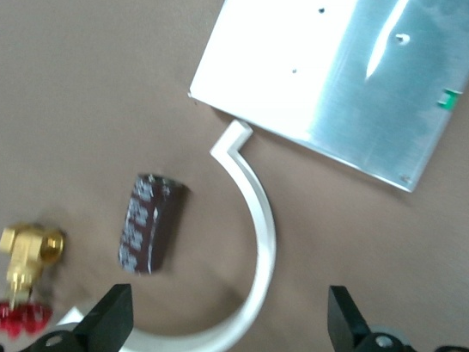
* **the brass valve offset left or right of the fingertips:** 148 mm left
* **the brass valve observed depth:** 236 mm
* **depth of the electrolytic capacitor:** 212 mm
* **forward reach from the jaw tips to the plate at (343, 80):** 16 mm
* **the electrolytic capacitor L-R distance from jaws:** 54 mm left
* **the plate in-plane end effector correction:** 58 mm right / 111 mm up
